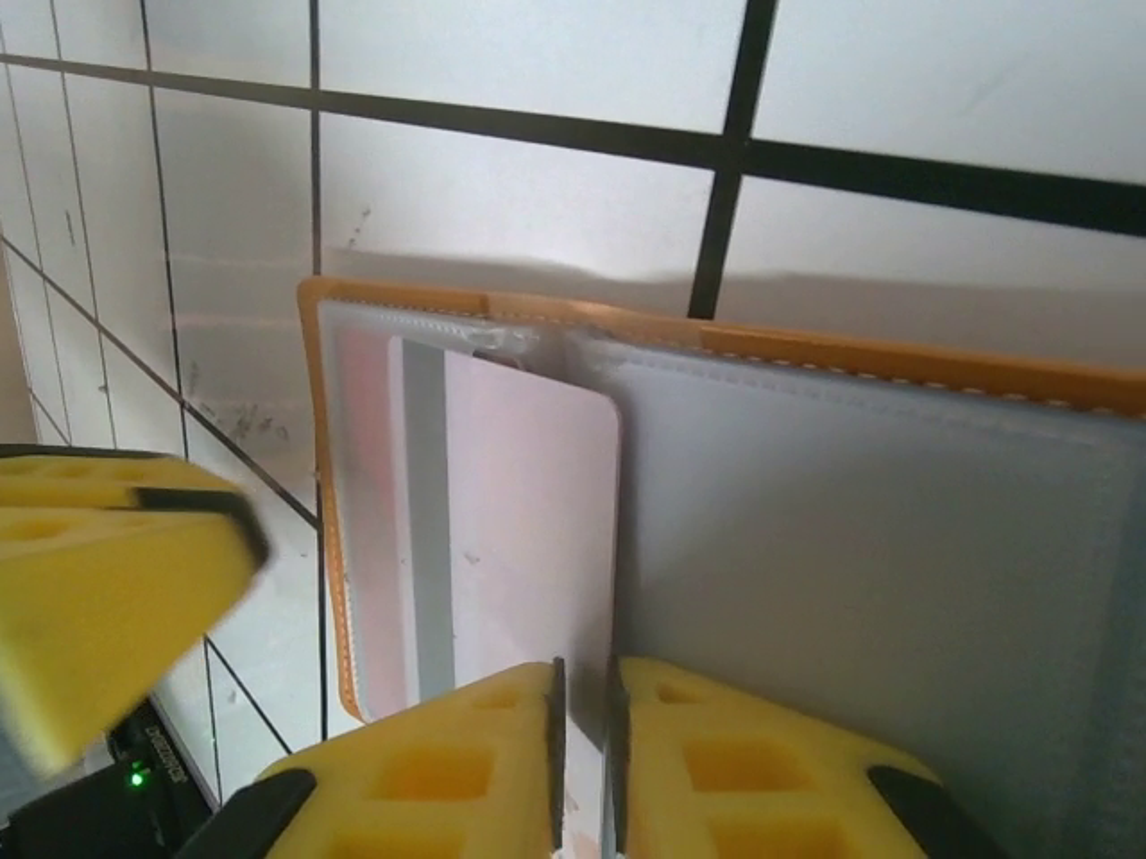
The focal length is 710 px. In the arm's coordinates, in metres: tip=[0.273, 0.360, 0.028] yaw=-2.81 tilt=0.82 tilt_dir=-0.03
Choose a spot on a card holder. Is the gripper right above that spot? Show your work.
Card holder: at (860, 535)
Spot straight below the gripper: (592, 695)
Error right in the image ≈ 0.034 m
Error up in the image ≈ 0.031 m
Image right, in the arm's axes = (cos(yaw), sin(yaw)) = (cos(-2.81), sin(-2.81)) = (-0.946, -0.326)
Image up, in the arm's axes = (-sin(yaw), cos(yaw)) = (0.326, -0.946)
Move = error right × image right + error up × image up = 0.034 × (-0.946, -0.326) + 0.031 × (0.326, -0.946) = (-0.022, -0.040) m
New position = tip + move = (0.273, 0.360) + (-0.022, -0.040) = (0.251, 0.320) m
Length of the move = √((-0.022)² + (-0.040)²) = 0.046 m
Lined up (within 0.02 m)? 0.046 ≥ 0.02, so no
